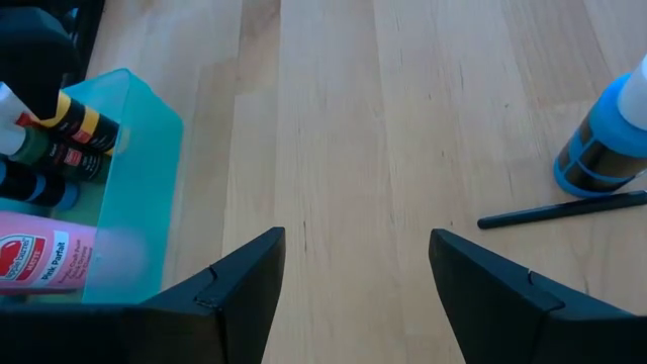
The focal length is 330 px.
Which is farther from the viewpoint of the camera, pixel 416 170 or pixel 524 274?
pixel 416 170

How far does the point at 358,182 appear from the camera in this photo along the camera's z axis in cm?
23.9

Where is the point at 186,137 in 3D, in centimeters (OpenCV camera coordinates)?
(-13.7, -4.7, 32.0)

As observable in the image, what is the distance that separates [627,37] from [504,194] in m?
0.12

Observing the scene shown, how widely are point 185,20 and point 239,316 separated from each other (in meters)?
0.41

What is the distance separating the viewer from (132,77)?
0.27m

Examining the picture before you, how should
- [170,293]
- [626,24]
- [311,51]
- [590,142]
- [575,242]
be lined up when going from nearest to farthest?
[170,293] → [590,142] → [575,242] → [626,24] → [311,51]

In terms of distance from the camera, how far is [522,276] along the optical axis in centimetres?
7.1

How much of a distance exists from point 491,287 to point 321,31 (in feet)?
0.92

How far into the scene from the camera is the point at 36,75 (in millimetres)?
200

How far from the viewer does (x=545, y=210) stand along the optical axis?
187mm

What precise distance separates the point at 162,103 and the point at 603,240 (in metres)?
0.35

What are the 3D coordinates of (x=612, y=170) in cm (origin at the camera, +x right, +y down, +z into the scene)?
(13.0, -0.7, 14.7)

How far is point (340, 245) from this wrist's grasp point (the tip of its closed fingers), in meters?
0.12

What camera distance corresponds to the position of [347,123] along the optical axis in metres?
0.26

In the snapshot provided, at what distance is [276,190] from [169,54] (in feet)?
0.77

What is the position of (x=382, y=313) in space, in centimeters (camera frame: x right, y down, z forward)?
(3.6, 8.1, 20.7)

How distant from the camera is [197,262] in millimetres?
271

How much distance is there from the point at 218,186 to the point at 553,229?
9.72 inches

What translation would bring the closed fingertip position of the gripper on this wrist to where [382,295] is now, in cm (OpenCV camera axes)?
(2.6, 5.2, 10.0)

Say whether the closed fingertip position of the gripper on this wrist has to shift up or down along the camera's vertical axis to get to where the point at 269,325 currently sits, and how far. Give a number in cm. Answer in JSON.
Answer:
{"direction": "down", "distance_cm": 1.9}

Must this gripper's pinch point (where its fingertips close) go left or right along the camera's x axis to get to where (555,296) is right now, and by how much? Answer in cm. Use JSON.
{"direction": "right", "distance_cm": 3.4}

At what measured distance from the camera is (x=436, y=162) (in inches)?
8.79

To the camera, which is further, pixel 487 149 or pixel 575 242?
pixel 487 149

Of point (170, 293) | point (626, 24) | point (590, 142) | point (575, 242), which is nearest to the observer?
point (170, 293)

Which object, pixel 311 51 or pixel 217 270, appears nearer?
pixel 217 270

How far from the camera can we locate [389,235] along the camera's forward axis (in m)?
0.22
